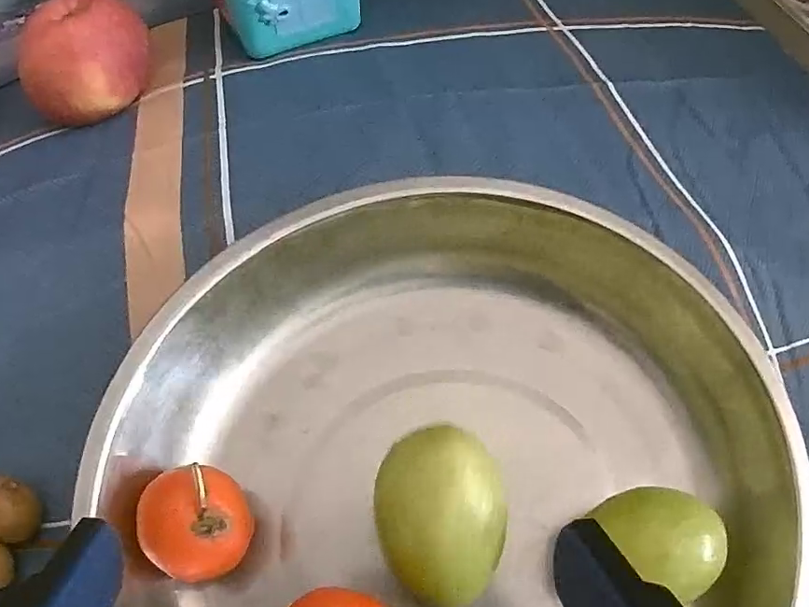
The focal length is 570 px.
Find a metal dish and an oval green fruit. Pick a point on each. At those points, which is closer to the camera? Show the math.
Metal dish: pixel (525, 317), depth ~ 20.3 cm
Oval green fruit: pixel (438, 490), depth ~ 15.1 cm
Depths: 15.1 < 20.3
Answer: oval green fruit
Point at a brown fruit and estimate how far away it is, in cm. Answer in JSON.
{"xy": [7, 502], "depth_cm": 17.9}
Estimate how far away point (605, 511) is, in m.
0.150
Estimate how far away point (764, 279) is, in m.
0.198
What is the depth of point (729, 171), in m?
0.224
